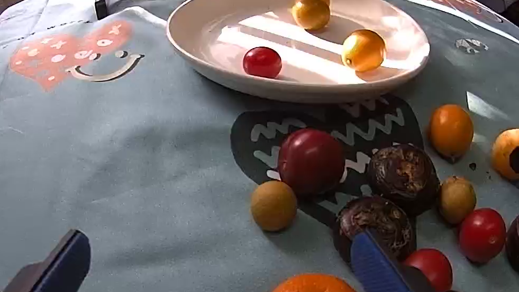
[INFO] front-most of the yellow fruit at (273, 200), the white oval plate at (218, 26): The yellow fruit.
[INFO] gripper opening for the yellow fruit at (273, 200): 2.4 cm.
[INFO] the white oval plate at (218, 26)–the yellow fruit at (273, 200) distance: 23.9 cm.
